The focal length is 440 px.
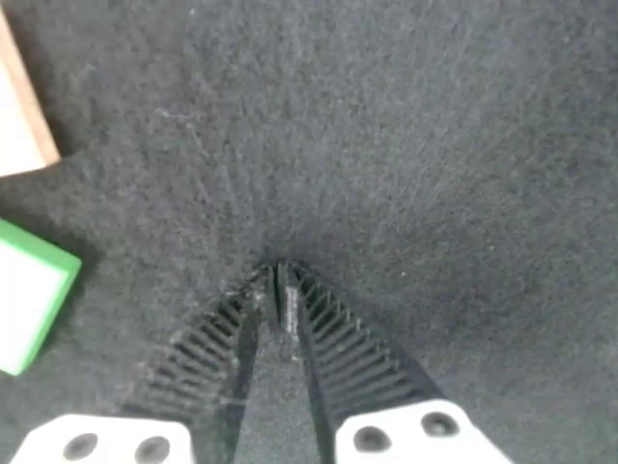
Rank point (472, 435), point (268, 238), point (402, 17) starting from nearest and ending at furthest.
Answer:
point (472, 435), point (402, 17), point (268, 238)

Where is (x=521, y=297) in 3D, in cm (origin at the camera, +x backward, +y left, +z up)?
(-12.8, -6.3, -2.1)

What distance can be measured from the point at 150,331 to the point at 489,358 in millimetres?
104

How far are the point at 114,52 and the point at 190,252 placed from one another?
5.3cm

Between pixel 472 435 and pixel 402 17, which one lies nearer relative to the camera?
pixel 472 435

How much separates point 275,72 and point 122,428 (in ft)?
0.263

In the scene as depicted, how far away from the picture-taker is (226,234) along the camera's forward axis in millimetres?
120

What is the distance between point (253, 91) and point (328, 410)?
0.238ft

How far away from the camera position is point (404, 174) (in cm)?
11.4

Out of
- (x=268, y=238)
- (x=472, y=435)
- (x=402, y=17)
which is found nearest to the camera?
(x=472, y=435)

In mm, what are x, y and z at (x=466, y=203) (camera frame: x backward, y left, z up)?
(-117, -43, 6)

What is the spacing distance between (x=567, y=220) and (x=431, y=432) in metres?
0.076

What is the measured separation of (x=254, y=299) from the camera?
110 mm

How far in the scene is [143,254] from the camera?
0.401 ft

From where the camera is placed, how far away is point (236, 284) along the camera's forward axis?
0.410 ft

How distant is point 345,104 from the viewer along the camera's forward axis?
0.107 metres

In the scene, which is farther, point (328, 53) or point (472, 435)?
point (328, 53)

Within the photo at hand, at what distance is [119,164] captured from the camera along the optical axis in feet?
0.370

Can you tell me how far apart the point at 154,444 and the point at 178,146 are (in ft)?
0.224

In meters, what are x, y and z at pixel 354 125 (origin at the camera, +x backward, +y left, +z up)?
(-0.109, -0.013, 0.025)

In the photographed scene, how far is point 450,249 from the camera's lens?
0.400 feet

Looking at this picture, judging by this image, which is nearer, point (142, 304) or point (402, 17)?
point (402, 17)

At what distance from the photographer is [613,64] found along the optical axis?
4.10 inches
